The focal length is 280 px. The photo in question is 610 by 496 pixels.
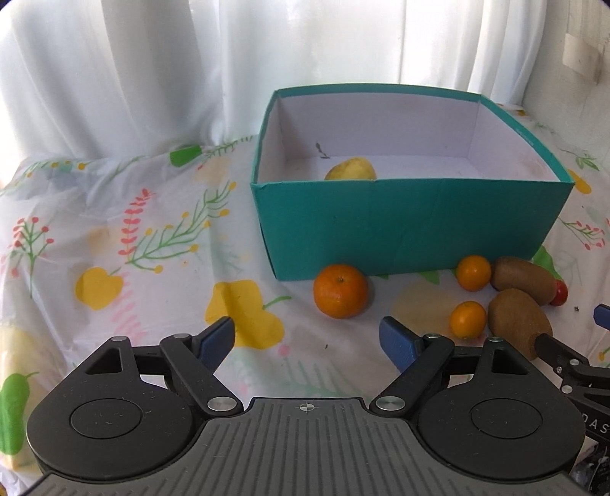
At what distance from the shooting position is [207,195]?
0.352 metres

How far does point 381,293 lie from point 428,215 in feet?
0.274

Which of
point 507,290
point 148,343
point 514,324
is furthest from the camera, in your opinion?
point 148,343

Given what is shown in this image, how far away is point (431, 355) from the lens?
81mm

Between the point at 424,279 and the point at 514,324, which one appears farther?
the point at 424,279

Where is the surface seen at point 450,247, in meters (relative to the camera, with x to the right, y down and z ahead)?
(0.126, -0.003, 0.225)

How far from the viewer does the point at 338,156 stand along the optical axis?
0.387 metres

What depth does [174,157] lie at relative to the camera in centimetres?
40.9

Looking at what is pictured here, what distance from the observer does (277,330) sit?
0.754ft

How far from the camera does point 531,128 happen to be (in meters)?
0.451

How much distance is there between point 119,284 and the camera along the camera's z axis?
27.3 centimetres

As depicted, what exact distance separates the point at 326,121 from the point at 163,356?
0.342 meters

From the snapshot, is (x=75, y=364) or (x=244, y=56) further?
(x=244, y=56)

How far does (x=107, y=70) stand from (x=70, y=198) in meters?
0.195

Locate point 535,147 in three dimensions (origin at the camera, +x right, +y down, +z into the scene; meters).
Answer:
(0.251, -0.113, 0.219)

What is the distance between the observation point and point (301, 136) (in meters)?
0.363

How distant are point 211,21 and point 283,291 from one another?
37.6 centimetres

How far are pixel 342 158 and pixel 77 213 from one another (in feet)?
1.278

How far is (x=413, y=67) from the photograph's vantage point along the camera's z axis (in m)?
0.424

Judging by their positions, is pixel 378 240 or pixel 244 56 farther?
pixel 244 56

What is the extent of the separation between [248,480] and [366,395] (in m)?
0.173

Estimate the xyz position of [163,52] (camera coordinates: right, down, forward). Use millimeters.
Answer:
(-200, -280, 293)

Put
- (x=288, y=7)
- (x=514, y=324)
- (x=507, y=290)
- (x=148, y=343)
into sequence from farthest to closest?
(x=288, y=7) → (x=148, y=343) → (x=507, y=290) → (x=514, y=324)
